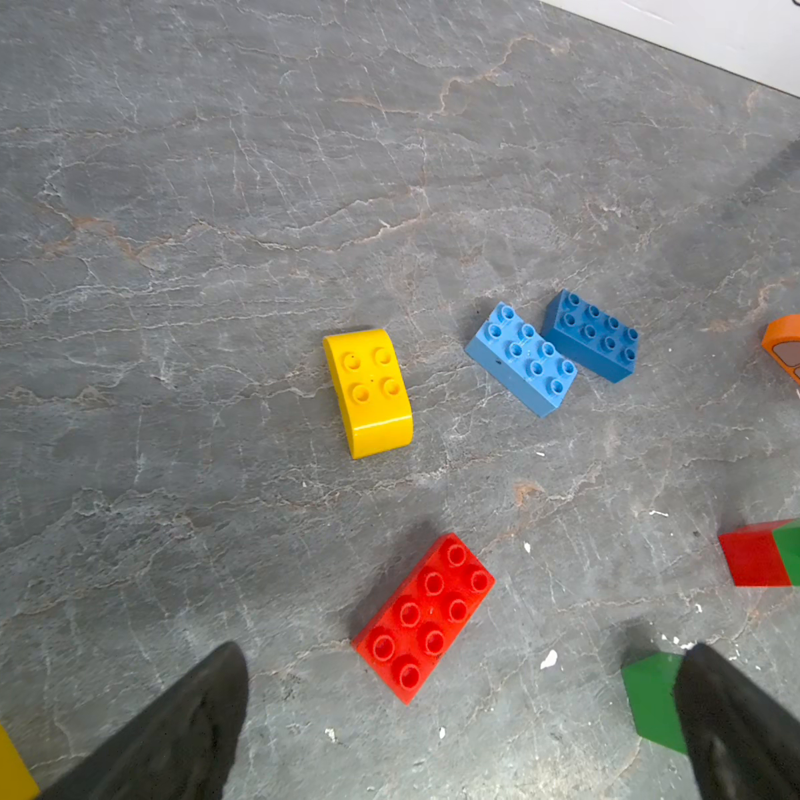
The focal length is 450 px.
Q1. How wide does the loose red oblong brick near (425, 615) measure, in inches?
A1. 1.3in

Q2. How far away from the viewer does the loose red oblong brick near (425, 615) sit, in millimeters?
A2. 201mm

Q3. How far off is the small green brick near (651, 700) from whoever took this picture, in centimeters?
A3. 22.9cm

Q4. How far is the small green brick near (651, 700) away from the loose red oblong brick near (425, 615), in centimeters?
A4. 12.8cm

